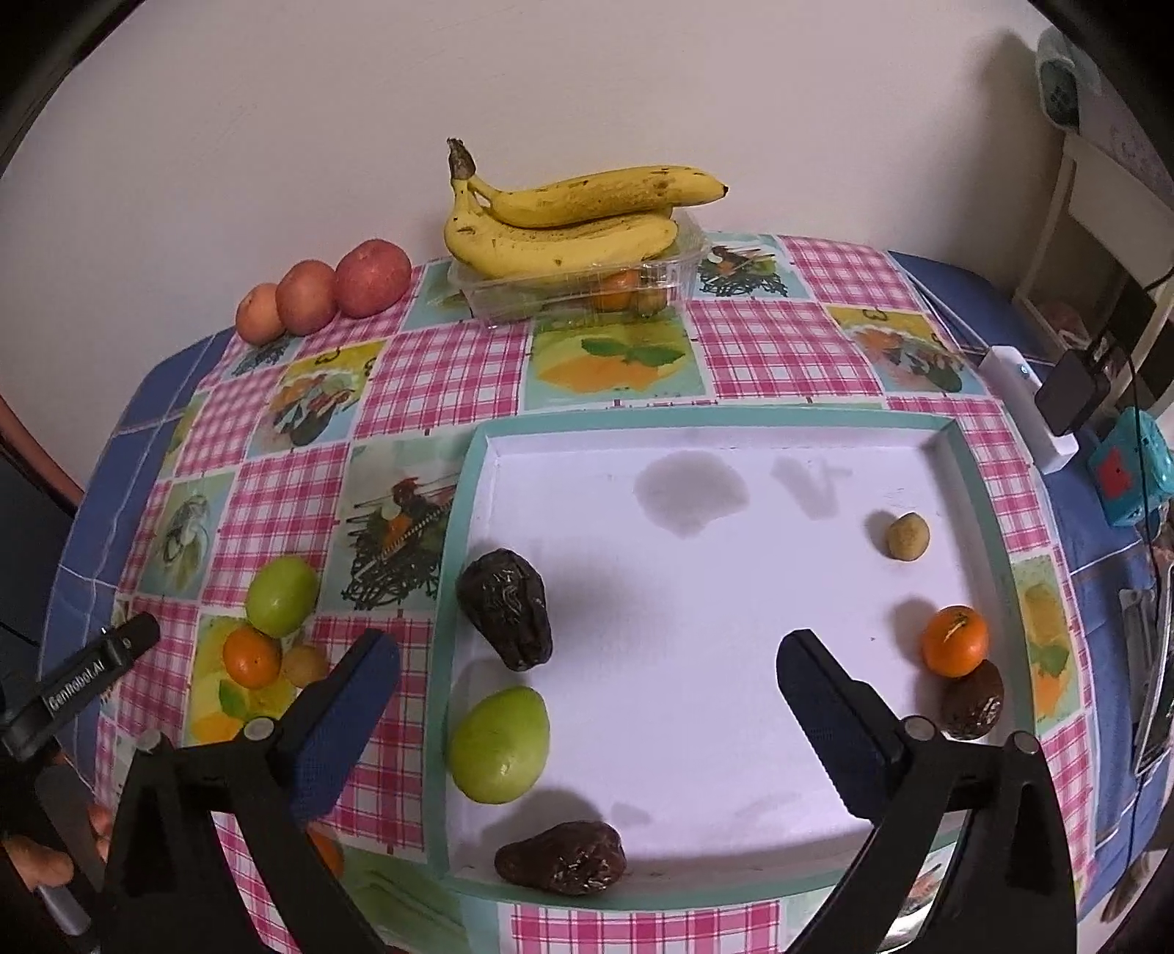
Operator: Should the camera swing left or right to bring the orange mandarin at pixel (955, 638) toward the centre of the view?
1: right 2: left
Robot: 1
Operator: If the column index for the small yellowish fruit at pixel (304, 665) were accidentally copied from the dark wrinkled avocado, would it be too small or too large, with columns numbered left to right?
1: too large 2: too small
Robot: 1
Operator: If this image were shown on a transparent display and viewed from its front, is the orange mandarin at pixel (955, 638) to the left or right of the dark wrinkled avocado?
1: right 2: left
Robot: 1
Operator: Which side should I shove the small yellowish fruit at pixel (304, 665) from, left or right, so it slides out of the frame across the more distant side edge?
1: right 2: left
Robot: 2
Operator: To push the small tan fruit at pixel (908, 535) off the nearer of the photo's left and right edges, which side of it do I poke, left or right?
1: left 2: right
Robot: 1
Operator: Suppose the image is a map with north at the top. Is the small tan fruit at pixel (908, 535) north of the green pear-shaped fruit at pixel (502, 745)?
1: yes 2: no
Robot: 1
